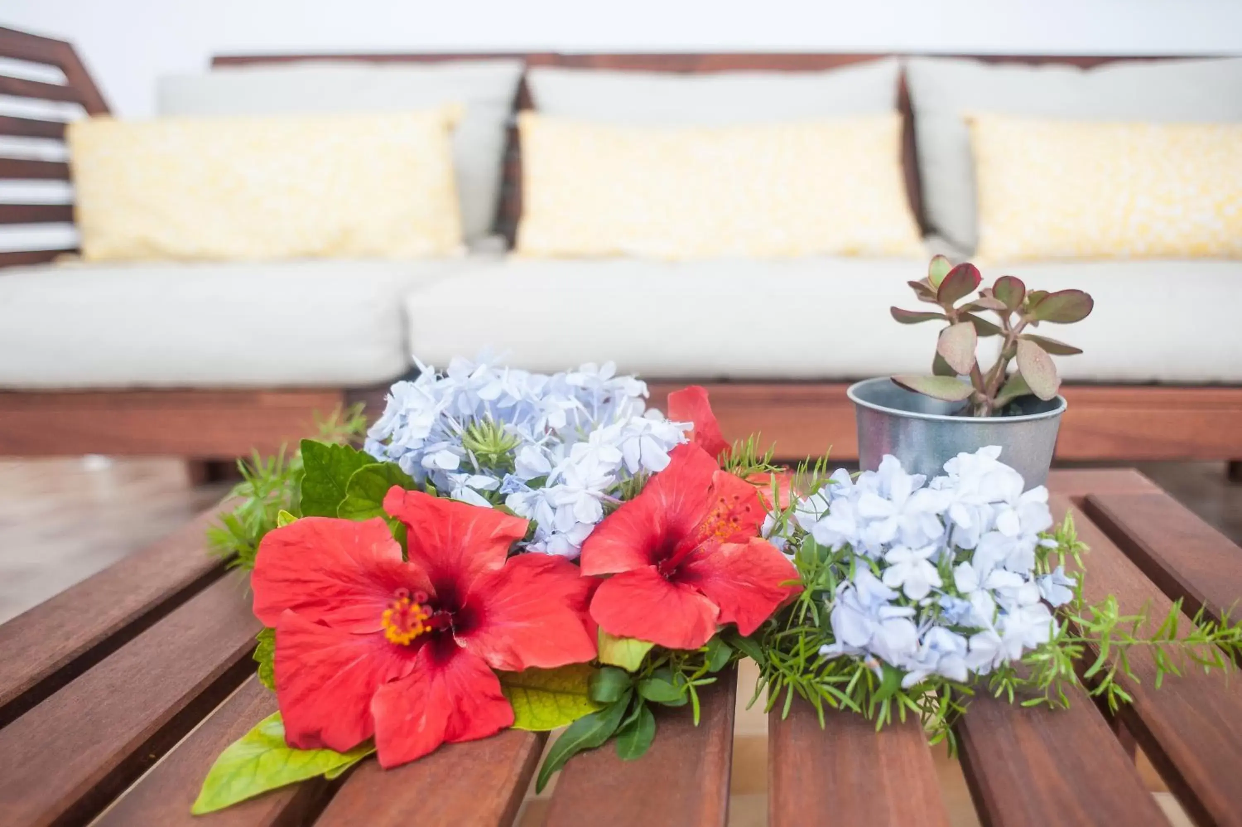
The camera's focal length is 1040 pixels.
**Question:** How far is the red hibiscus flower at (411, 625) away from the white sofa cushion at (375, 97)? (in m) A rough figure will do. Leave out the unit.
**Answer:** 1.15

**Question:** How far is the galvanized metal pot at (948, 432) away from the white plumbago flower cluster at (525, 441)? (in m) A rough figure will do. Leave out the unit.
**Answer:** 0.18

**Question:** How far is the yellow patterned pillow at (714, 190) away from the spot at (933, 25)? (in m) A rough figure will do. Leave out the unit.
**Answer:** 0.60

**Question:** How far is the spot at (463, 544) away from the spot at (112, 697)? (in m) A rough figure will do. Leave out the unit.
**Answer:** 0.16

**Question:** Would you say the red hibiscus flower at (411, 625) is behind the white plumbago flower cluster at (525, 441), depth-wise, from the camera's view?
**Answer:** No.

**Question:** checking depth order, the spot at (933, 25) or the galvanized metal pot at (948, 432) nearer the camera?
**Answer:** galvanized metal pot at (948, 432)

